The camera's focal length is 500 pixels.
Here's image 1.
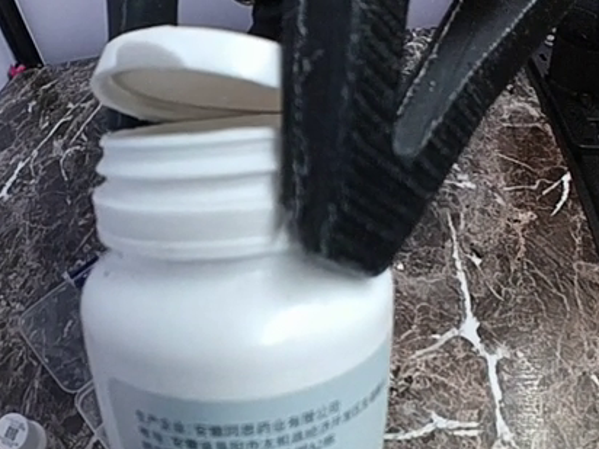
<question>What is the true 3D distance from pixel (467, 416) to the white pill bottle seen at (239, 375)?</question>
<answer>The distance is about 26.4 centimeters.</answer>
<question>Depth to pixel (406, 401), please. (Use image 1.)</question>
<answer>Looks like 28.6 centimeters.</answer>
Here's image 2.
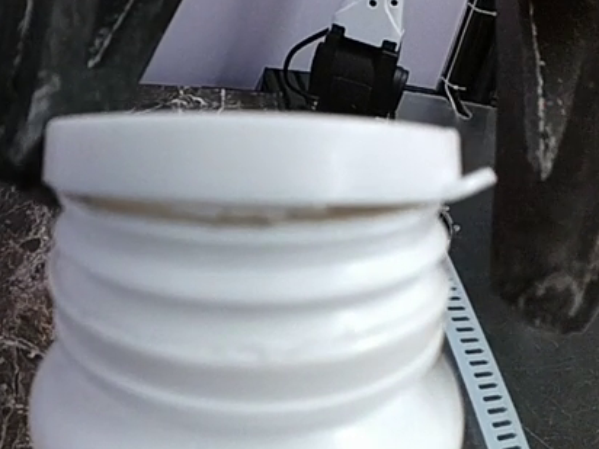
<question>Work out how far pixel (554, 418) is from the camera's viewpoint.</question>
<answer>Approximately 34.4 centimeters.</answer>
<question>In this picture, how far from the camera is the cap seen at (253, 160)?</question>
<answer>About 4.2 centimeters.</answer>
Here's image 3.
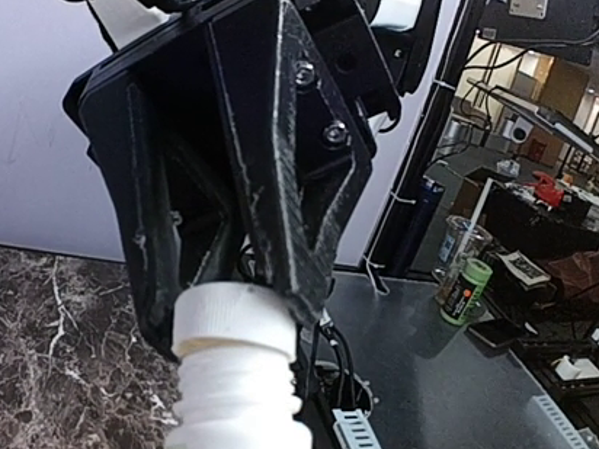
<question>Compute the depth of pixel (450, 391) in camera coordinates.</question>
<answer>Approximately 64.9 centimeters.</answer>
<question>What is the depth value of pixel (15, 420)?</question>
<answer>That's 37.3 centimeters.</answer>
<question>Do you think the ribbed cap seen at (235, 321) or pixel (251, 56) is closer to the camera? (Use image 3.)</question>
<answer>Should be the ribbed cap seen at (235, 321).</answer>
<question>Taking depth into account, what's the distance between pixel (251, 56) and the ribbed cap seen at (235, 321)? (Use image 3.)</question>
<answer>Close to 6.2 centimeters.</answer>
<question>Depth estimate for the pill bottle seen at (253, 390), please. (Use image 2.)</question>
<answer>Around 4.6 centimeters.</answer>
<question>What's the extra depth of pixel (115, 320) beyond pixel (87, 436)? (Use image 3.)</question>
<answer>Pixel (115, 320) is farther by 16.0 centimeters.</answer>
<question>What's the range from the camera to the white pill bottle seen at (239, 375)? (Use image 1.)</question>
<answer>I'd estimate 5.5 centimeters.</answer>
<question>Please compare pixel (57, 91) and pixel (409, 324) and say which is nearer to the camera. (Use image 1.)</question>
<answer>Pixel (409, 324) is closest.</answer>
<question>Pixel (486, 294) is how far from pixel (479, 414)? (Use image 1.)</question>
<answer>Somewhere around 8.8 centimeters.</answer>
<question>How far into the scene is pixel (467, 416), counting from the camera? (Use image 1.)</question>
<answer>Looks like 27.5 centimeters.</answer>
